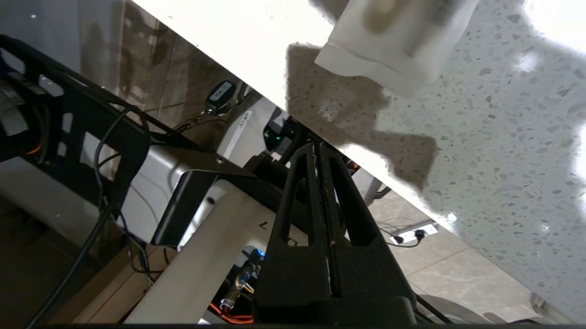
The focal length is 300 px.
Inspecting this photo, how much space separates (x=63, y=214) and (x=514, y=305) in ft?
6.42

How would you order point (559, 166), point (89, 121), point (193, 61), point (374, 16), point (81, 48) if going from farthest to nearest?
point (193, 61)
point (81, 48)
point (89, 121)
point (559, 166)
point (374, 16)

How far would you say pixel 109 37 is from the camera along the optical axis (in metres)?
0.54

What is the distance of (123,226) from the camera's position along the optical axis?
39.1 centimetres

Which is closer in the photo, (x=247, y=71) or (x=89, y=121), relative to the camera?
(x=247, y=71)

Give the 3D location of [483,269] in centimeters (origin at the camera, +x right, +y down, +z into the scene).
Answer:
(84.6, 46.4, 129.9)

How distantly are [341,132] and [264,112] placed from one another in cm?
80.0

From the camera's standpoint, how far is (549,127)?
14.2 cm

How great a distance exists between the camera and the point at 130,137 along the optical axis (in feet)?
1.11

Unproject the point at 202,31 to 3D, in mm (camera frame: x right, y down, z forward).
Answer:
(-56, -82, 182)

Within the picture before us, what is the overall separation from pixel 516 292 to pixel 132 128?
163.9 centimetres

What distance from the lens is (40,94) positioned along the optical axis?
13.18 inches

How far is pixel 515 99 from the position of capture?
0.14m

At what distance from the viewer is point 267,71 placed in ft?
0.59

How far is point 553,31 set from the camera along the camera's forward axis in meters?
0.12

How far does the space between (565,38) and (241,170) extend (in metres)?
0.32

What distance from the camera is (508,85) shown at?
0.455 feet

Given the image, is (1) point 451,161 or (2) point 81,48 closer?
(1) point 451,161

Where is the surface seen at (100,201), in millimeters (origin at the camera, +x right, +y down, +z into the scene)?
(-256, 48, 392)

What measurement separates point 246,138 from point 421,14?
0.99 m

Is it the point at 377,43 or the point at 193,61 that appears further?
the point at 193,61

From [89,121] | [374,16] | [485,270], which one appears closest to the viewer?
[374,16]

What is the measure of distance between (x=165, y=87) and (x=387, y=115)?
24.68 inches
